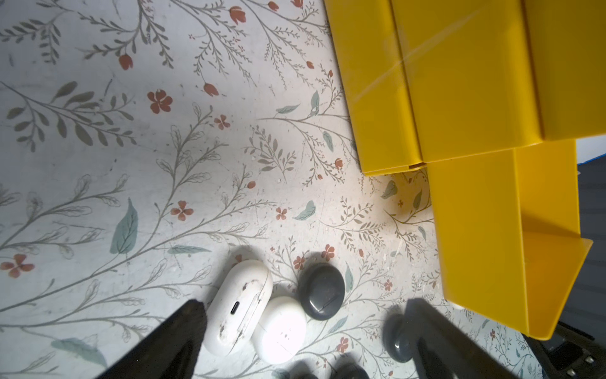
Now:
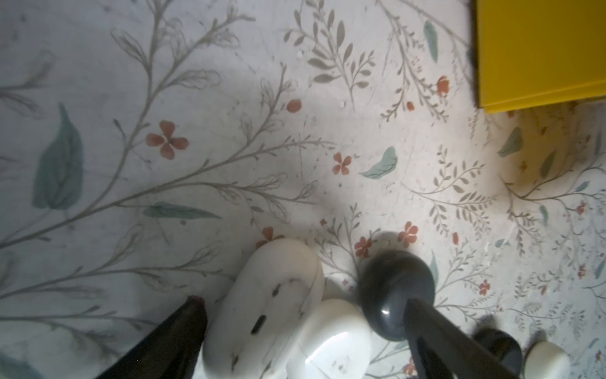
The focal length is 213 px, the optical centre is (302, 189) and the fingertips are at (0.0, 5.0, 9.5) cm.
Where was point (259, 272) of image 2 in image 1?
[233, 281]
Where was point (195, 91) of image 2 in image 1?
[197, 184]
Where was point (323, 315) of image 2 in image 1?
[274, 305]
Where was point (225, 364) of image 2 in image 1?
[216, 332]
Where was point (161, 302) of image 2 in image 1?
[174, 305]
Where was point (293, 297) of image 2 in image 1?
[254, 290]
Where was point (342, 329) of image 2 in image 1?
[285, 312]
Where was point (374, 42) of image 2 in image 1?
[294, 146]
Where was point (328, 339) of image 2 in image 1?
[277, 318]
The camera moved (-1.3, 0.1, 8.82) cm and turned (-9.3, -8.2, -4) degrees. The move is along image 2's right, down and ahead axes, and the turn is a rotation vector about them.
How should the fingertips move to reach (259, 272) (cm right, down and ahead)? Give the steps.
Match in image 1: (233, 281)
Lens distortion: small, but non-square pixels can throw off triangulation
Depth by eye ≈ 8.8 cm
Right of the camera ≈ -1.8 cm
Down from the camera ≈ 3.2 cm
From the fingertips = (right, down, depth) − fingertips = (-1.8, 3.2, 8.8) − (0.0, 5.0, 9.5) = (-1.8, -1.8, -0.7) cm
If I closed now, would that point be between the fingertips? no
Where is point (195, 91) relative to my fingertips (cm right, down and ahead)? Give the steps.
Match in image 1: (197, 184)
Lens distortion: small, but non-square pixels can throw off triangulation
Depth by eye ≈ 8.9 cm
Right of the camera ≈ -4.5 cm
Down from the camera ≈ -3.8 cm
From the fingertips = (right, down, depth) − fingertips = (-4.5, -3.8, 8.9) − (0.0, 5.0, 9.5) = (-4.5, -8.8, -0.6) cm
If I closed now, would that point be between the fingertips? no
